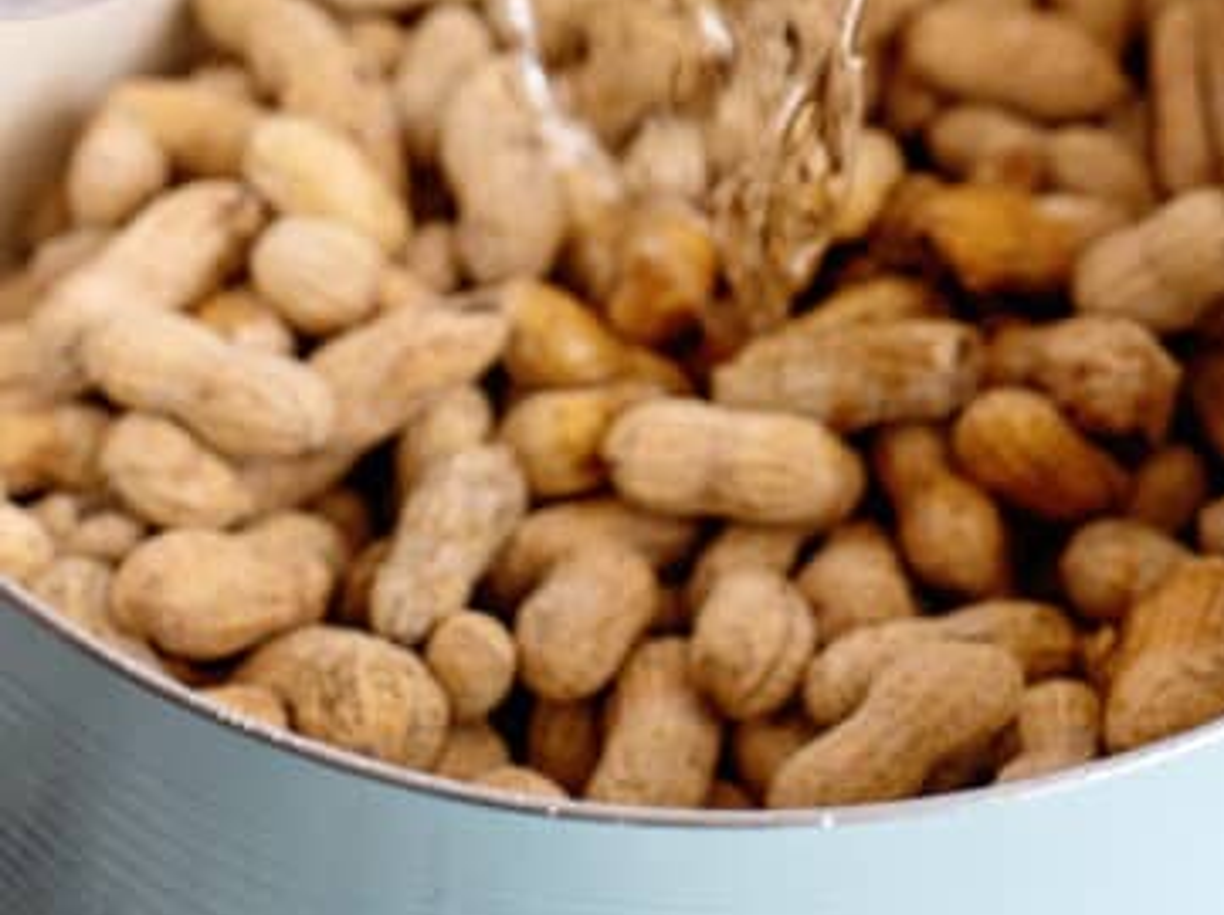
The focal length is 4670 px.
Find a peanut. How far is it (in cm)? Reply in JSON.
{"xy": [856, 371], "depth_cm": 65.3}
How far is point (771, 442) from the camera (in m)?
0.640
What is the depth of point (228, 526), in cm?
64.2
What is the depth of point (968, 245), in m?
0.674
